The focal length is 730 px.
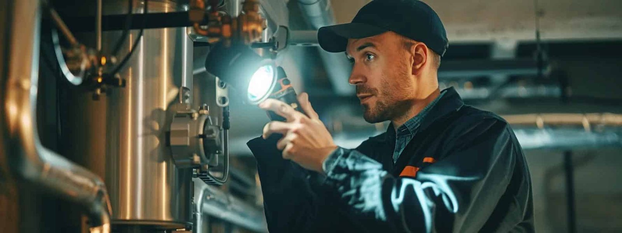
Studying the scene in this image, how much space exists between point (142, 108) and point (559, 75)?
4468 millimetres

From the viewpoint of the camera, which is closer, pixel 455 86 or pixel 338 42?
pixel 338 42

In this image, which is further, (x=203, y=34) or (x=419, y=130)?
(x=419, y=130)

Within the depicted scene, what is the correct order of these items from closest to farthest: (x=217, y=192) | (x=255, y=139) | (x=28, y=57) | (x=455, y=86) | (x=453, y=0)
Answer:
(x=28, y=57), (x=255, y=139), (x=217, y=192), (x=453, y=0), (x=455, y=86)

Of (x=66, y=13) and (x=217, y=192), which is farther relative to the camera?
(x=217, y=192)

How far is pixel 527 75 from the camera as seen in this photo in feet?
14.1

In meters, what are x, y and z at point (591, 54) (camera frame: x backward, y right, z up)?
(-5.45, 2.10, 0.46)

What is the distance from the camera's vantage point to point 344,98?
17.7 ft

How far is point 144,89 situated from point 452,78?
3747 millimetres

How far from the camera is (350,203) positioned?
1.38 meters

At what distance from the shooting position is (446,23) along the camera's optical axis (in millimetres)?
3938

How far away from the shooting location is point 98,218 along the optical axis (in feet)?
3.89

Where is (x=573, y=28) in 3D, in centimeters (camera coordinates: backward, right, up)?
(-400, 144, 48)

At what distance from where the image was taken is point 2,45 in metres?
0.98

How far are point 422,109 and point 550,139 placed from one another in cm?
242

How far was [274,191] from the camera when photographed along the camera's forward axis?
5.46 feet

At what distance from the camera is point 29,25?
1.00m

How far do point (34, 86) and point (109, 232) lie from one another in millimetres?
318

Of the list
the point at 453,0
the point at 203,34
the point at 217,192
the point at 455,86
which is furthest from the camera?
the point at 455,86

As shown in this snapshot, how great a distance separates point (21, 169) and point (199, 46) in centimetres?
82

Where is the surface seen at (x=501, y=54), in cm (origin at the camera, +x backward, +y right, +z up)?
(-445, 116, 38)

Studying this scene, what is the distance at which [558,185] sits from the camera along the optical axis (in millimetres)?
5484

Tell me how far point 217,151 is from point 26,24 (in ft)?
1.90
